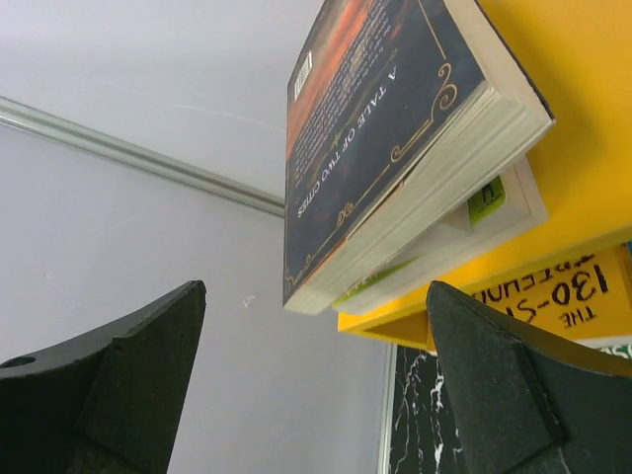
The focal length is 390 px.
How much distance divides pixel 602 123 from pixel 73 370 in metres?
0.19

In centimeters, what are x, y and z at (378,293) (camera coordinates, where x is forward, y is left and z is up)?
(22.1, -3.4, -3.0)

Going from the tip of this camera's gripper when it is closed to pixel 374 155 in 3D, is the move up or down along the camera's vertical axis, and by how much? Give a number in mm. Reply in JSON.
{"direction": "up", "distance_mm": 54}

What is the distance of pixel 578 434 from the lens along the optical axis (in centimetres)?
6.4

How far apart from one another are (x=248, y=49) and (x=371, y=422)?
65.5 centimetres

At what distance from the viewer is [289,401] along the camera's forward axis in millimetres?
686

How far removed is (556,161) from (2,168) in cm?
70.5

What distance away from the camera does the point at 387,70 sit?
0.16 meters

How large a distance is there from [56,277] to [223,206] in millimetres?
282

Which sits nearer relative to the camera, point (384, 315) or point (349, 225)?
point (349, 225)

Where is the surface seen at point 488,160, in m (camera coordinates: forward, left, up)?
(0.126, -0.055, 0.026)

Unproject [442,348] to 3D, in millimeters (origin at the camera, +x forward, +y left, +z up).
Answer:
(133, -42, -37)

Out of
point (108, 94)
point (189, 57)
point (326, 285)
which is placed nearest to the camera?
point (326, 285)

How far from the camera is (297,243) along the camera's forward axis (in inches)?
8.19

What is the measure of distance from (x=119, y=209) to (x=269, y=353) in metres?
0.35

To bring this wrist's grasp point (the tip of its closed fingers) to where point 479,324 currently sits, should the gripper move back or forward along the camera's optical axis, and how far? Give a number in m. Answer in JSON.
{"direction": "back", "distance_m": 0.047}

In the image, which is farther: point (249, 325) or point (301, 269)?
point (249, 325)

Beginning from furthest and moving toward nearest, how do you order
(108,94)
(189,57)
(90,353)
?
(108,94)
(189,57)
(90,353)

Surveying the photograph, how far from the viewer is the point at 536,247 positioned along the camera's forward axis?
0.16 m

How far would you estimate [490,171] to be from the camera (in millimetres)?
129

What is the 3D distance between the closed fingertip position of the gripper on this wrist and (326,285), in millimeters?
40

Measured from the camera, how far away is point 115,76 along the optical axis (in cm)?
48.7

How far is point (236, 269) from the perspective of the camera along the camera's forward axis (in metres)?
0.69

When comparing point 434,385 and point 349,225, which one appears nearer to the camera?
point 349,225

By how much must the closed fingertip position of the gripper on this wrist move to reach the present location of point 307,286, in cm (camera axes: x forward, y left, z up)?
(4.0, 0.4, -0.3)

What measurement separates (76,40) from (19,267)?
0.33 metres

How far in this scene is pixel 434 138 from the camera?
0.403 feet
